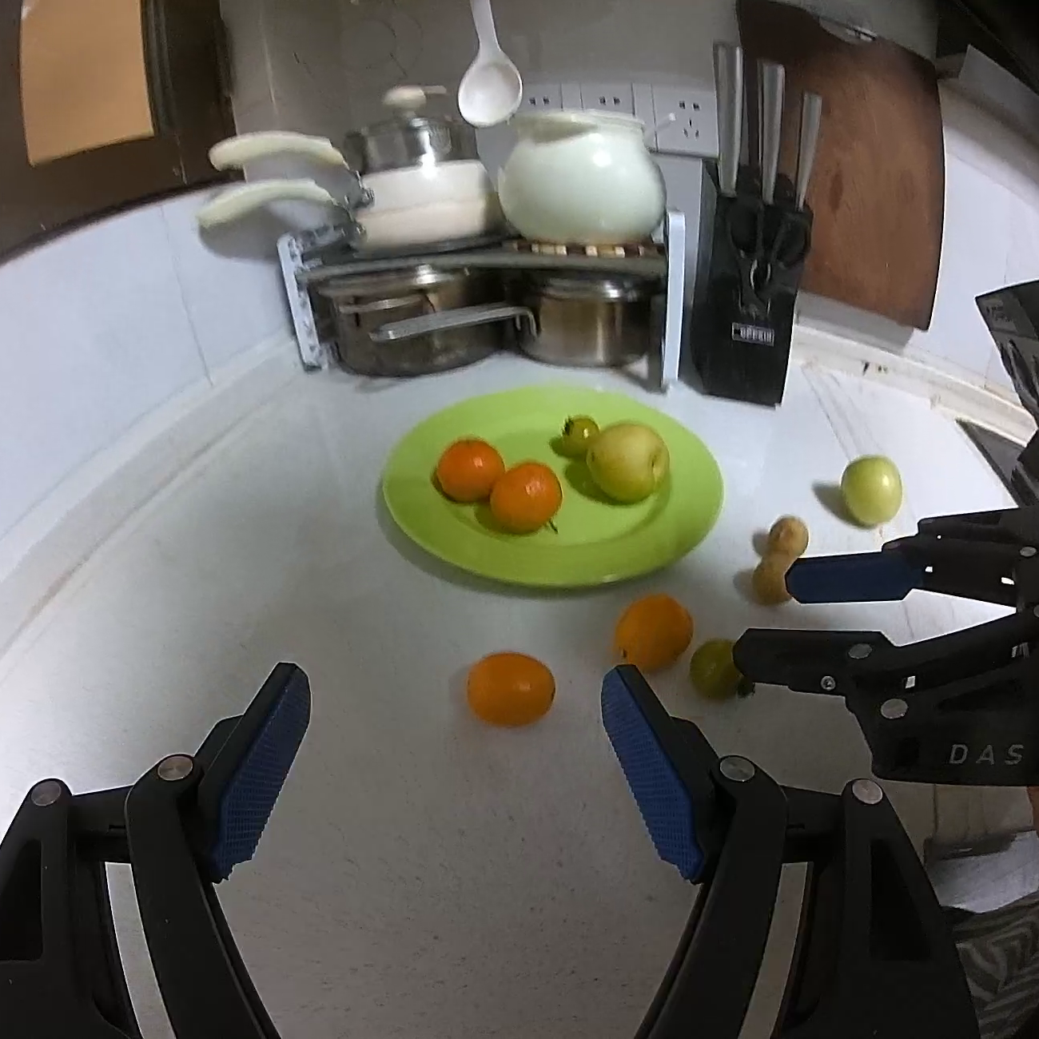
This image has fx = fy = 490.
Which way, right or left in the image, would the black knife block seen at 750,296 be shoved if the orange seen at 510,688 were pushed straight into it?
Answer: right
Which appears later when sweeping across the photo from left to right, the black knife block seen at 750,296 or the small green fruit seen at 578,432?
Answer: the black knife block
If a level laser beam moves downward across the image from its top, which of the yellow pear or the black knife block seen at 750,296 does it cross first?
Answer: the black knife block
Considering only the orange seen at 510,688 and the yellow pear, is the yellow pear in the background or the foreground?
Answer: the background
